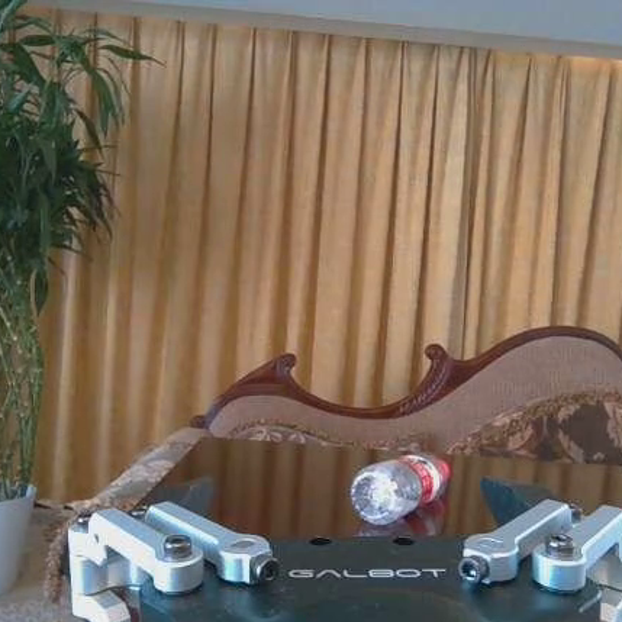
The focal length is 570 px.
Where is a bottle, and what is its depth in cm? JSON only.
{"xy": [386, 489], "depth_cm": 61.1}
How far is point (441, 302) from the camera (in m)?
2.664
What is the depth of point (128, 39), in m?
2.574
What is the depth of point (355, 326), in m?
2.723
